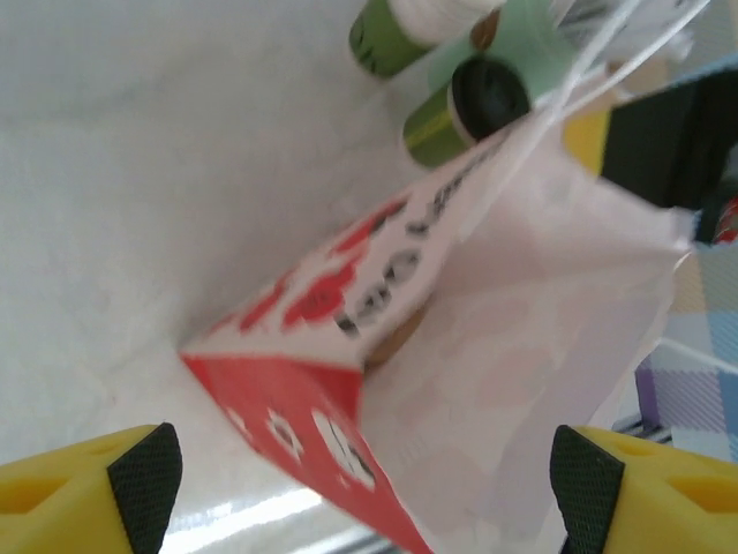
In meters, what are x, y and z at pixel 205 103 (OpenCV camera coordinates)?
(-0.133, -0.148, 0.382)

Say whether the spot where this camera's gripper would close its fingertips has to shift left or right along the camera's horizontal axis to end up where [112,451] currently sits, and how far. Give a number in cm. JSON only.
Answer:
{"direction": "left", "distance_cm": 4.4}

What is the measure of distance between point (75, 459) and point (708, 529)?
3.63 inches

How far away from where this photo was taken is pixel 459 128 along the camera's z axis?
0.403 m

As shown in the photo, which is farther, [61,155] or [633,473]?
[61,155]

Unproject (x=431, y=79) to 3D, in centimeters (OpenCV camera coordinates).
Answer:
(8.0, -23.0, 52.1)

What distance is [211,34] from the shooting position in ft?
1.284

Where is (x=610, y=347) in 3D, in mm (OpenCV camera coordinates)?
(134, 37, 242)

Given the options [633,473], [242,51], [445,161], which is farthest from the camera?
[445,161]

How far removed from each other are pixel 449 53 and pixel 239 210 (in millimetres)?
302

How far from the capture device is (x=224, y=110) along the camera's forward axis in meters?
0.390

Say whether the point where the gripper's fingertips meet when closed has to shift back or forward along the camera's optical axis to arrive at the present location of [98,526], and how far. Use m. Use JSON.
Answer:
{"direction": "back", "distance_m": 0.026}

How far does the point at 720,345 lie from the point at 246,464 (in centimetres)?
67.5

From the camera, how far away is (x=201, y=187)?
37.2cm

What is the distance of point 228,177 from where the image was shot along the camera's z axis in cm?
38.6

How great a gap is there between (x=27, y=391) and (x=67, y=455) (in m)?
0.285

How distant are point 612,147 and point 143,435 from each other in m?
0.237

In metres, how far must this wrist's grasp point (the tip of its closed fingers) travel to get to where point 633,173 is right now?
0.204

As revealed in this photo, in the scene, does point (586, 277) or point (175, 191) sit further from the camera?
point (175, 191)

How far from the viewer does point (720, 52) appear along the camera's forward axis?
0.631 meters

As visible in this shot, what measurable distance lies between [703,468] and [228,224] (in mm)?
360

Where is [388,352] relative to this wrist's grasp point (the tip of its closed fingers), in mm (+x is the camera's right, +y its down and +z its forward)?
(21, 29, 302)

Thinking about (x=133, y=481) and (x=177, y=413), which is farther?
(x=177, y=413)

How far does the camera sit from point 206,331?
34.5cm

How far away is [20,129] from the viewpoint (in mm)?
312

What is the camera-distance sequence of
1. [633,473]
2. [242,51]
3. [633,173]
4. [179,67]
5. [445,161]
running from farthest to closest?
[445,161]
[242,51]
[179,67]
[633,173]
[633,473]

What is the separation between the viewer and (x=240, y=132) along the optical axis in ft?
1.297
